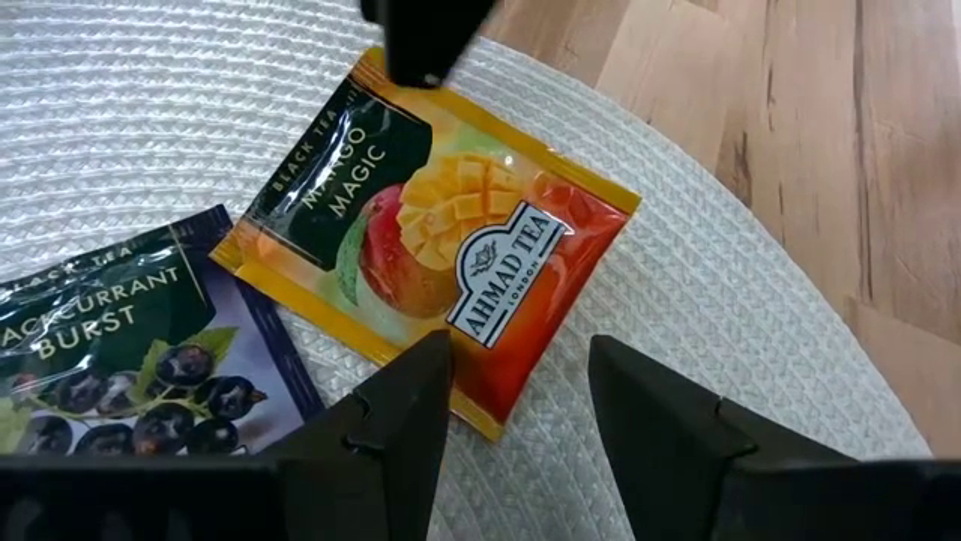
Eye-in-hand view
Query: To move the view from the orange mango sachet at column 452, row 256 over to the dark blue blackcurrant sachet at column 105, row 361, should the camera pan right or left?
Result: Left
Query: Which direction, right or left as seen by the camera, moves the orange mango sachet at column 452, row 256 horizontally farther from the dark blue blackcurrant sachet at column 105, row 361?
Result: Right
